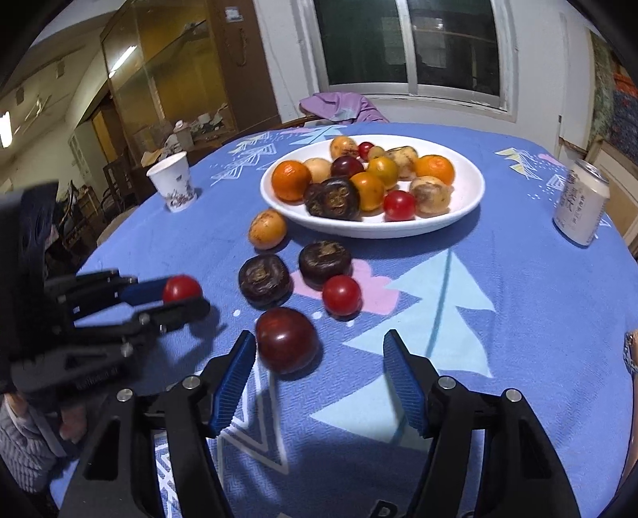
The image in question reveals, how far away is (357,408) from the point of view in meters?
0.12

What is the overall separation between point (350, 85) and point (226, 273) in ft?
4.84

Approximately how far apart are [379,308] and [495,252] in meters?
0.13

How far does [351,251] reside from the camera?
0.696ft

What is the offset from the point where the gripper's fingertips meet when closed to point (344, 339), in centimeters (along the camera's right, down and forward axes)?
(1.5, 0.8, 2.7)

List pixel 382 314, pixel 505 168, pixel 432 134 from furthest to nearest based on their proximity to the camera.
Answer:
pixel 432 134 > pixel 505 168 > pixel 382 314

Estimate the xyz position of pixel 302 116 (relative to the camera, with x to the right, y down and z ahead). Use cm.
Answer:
(-10.9, -95.0, 128.3)

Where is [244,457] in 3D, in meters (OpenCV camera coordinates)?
(-0.045, 0.108, 0.108)

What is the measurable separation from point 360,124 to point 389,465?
0.59m

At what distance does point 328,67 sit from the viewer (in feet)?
3.63

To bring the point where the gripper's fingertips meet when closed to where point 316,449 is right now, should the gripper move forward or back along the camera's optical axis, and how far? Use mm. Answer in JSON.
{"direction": "back", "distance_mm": 21}

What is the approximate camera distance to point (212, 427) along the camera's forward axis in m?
0.06

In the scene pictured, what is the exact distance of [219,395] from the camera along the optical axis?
0.240 feet

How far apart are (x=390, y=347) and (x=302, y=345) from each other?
48 mm

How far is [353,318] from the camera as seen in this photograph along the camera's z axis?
0.17 m

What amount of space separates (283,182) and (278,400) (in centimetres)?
20.3

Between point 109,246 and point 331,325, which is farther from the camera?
point 109,246

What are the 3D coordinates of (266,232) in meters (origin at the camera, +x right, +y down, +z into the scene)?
(-0.047, -0.034, 0.210)

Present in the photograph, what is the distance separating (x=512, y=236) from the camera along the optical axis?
194mm

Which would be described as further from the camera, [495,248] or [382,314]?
[495,248]

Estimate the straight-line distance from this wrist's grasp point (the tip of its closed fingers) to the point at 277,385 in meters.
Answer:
0.05

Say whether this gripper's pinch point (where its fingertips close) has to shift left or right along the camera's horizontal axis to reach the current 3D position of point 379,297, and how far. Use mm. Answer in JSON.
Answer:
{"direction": "right", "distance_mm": 41}

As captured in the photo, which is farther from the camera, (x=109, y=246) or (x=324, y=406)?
(x=109, y=246)

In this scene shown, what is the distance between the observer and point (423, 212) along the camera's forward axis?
21.3 centimetres

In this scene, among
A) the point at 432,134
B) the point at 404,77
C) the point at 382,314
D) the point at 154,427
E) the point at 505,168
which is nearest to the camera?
the point at 154,427

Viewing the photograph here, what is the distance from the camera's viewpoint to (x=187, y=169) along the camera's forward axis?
32.8 centimetres

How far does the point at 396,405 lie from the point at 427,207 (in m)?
0.17
